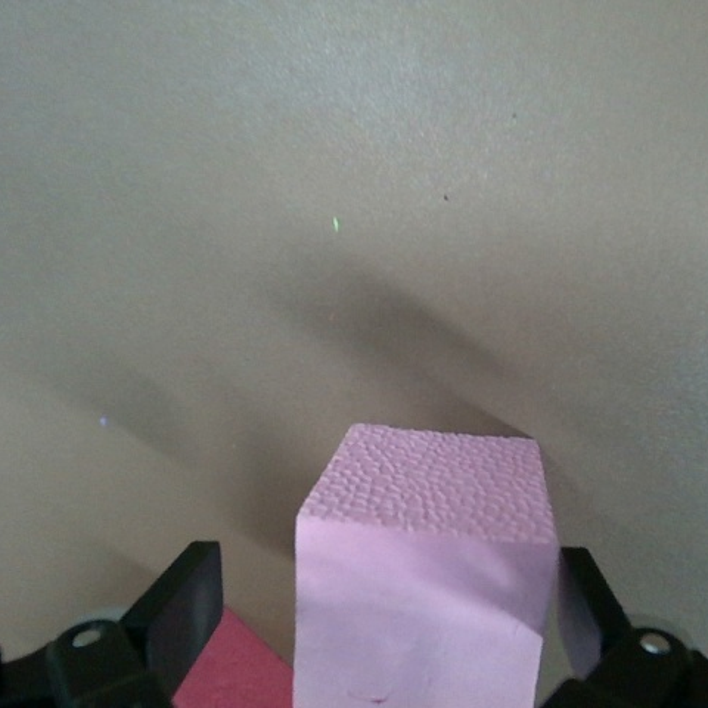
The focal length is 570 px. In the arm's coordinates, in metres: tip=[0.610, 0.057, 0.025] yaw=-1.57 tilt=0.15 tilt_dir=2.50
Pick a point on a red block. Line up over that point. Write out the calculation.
Red block: at (229, 671)
Where the gripper would land: (390, 576)
Error right in the image ≈ -0.059 m
Error up in the image ≈ -0.048 m
Image right, in the arm's axes = (cos(yaw), sin(yaw)) = (cos(-1.57), sin(-1.57)) = (0.001, -1.000)
Image up, in the arm's axes = (-sin(yaw), cos(yaw)) = (1.000, 0.001)
Move = error right × image right + error up × image up = -0.059 × (0.001, -1.000) + (-0.048) × (1.000, 0.001) = (-0.048, 0.059) m
New position = tip + move = (0.610, 0.057) + (-0.048, 0.059) = (0.562, 0.116) m
Length of the move = √((-0.048)² + 0.059²) = 0.076 m
Lined up before moving (within 0.02 m)? 0.076 ≥ 0.02, so no
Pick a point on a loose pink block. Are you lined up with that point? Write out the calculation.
Loose pink block: at (429, 575)
Where the gripper would land: (390, 576)
Error right in the image ≈ 0.015 m
Error up in the image ≈ 0.020 m
Image right, in the arm's axes = (cos(yaw), sin(yaw)) = (cos(-1.57), sin(-1.57)) = (0.001, -1.000)
Image up, in the arm's axes = (-sin(yaw), cos(yaw)) = (1.000, 0.001)
Move = error right × image right + error up × image up = 0.015 × (0.001, -1.000) + 0.020 × (1.000, 0.001) = (0.020, -0.015) m
New position = tip + move = (0.610, 0.057) + (0.020, -0.015) = (0.630, 0.042) m
Length of the move = √(0.020² + (-0.015)²) = 0.025 m
Lined up (within 0.02 m)? 0.025 ≥ 0.02, so no
